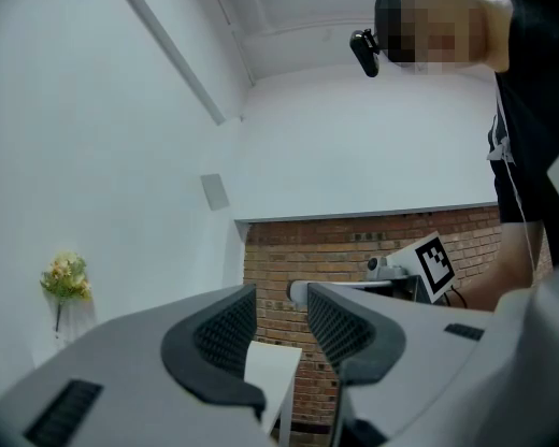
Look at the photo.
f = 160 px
Prompt: What's the 3D distance point (156, 172) to point (417, 116)? Use inches. Just the number.
Response: 66.1

Prompt: Which one is farther, camera-wise: point (199, 96) or point (309, 109)?
Response: point (309, 109)

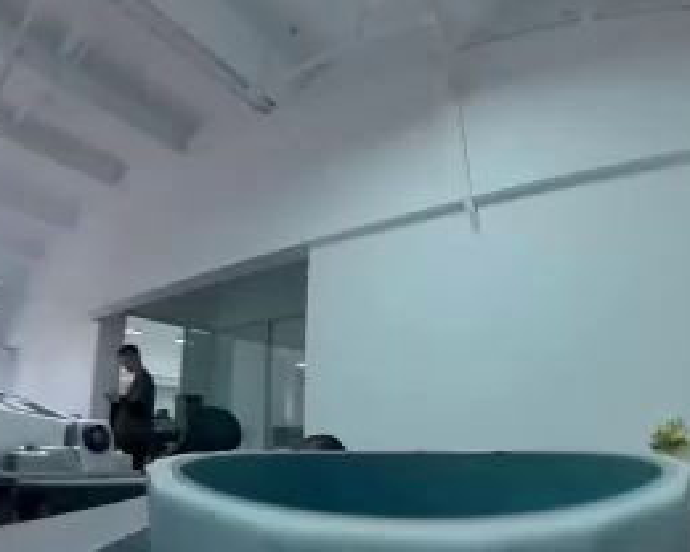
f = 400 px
Prompt: What's the 3D distance point (555, 229) to point (123, 184)? Use inches. Just the number.
Response: 186.5

Prompt: Which one is farther, camera-wise: point (123, 184) or point (497, 306)?
Response: point (123, 184)

